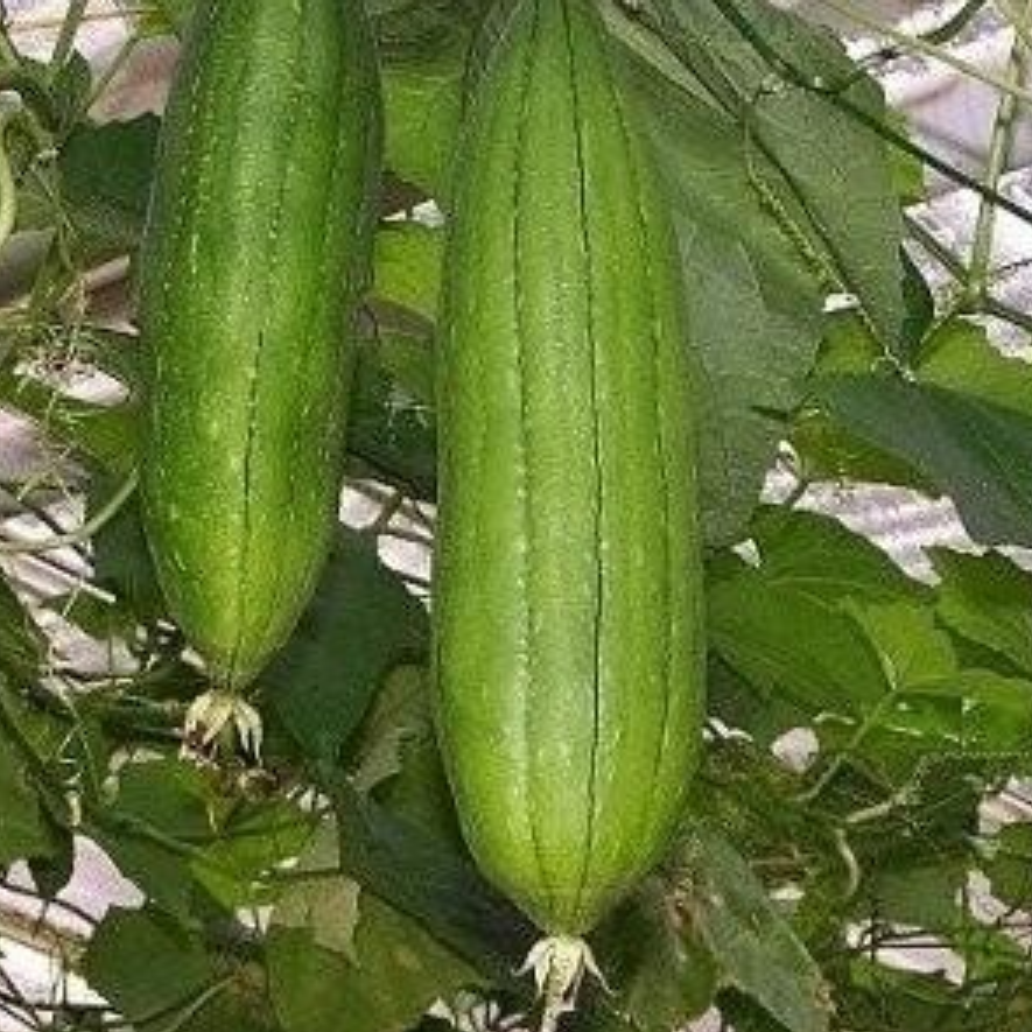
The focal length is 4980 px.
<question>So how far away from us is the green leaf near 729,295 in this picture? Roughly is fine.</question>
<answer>7 ft</answer>
